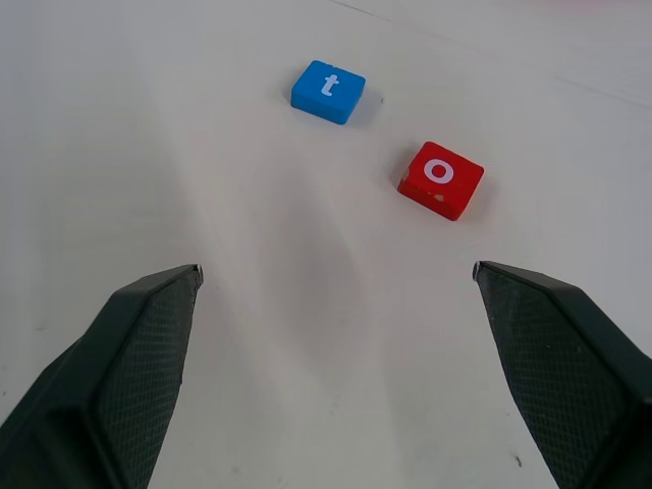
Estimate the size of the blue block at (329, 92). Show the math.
Real size ≈ 3.2 cm
Edges: (297, 80), (356, 102)
Apparent size = √((356 − 297)² + (102 − 80)²) = 63 px
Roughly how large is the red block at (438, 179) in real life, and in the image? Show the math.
Real size ≈ 3.1 cm
Edges: (410, 164), (471, 196)
Apparent size = √((471 − 410)² + (196 − 164)²) = 69 px
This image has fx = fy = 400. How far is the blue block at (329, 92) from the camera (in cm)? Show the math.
Distance = focal length × real size / apparent size = 400 × 3.2 / 63 = 20.3 cm
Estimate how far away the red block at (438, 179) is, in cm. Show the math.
Distance = focal length × real size / apparent size = 400 × 3.1 / 69 = 18.0 cm
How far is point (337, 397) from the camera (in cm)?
13.7
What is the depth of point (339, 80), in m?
0.209
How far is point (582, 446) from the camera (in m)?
0.063
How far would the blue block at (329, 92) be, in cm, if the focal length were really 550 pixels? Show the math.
Distance = focal length × real size / apparent size = 550 × 3.2 / 63 = 27.9 cm
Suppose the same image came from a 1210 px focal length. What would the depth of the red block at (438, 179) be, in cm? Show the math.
Distance = focal length × real size / apparent size = 1210 × 3.1 / 69 = 54.4 cm
